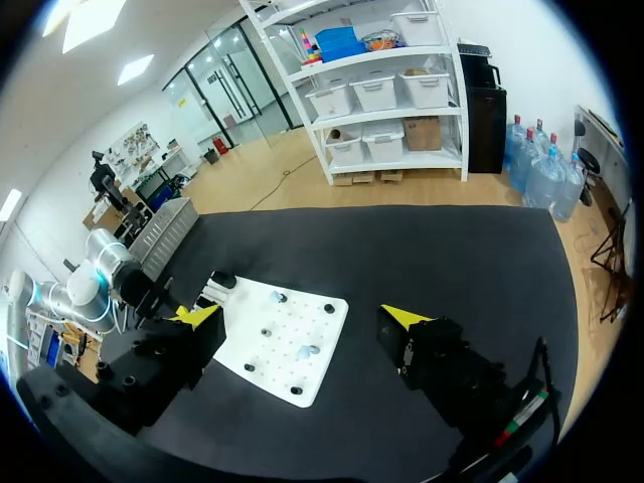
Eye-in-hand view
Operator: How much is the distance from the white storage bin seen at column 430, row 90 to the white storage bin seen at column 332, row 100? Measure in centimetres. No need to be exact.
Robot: about 66 centimetres
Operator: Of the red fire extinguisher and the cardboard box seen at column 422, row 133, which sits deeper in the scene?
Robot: the red fire extinguisher
